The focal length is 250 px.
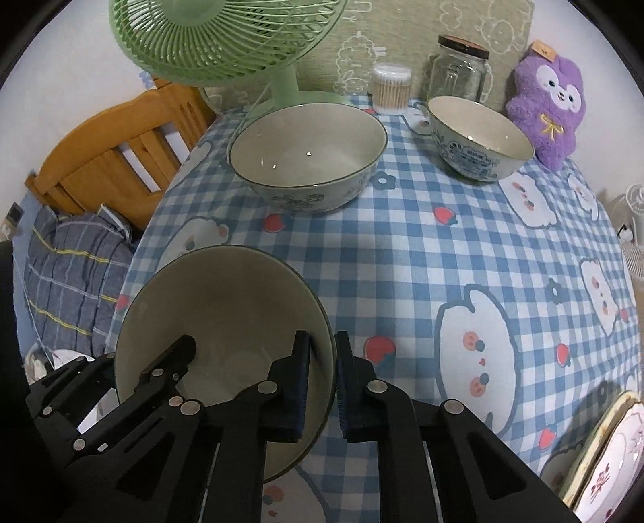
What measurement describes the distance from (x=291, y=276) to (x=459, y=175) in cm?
23.6

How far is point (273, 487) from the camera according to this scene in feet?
0.411

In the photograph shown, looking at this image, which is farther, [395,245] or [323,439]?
[395,245]

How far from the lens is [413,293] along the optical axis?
18.0 cm

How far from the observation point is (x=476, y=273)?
0.182 meters

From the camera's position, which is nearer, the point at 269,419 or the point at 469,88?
the point at 269,419

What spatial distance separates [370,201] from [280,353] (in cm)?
15.7

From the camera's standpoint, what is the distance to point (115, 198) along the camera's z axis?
0.539 m

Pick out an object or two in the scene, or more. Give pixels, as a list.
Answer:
- green fan [225,37]
- bench [115,146]
- purple toy [547,104]

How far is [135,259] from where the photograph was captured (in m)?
0.223

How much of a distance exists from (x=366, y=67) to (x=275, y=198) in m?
0.314

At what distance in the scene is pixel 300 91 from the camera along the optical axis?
313 mm

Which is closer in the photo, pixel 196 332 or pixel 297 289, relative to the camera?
pixel 297 289

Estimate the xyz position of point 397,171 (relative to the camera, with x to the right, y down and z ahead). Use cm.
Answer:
(8.2, -11.1, 23.9)

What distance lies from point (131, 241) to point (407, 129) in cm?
80.3

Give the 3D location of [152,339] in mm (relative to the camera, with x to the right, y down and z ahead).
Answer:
(-105, 40, 126)

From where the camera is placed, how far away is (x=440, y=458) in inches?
2.18

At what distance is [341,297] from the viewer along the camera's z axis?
0.606 ft
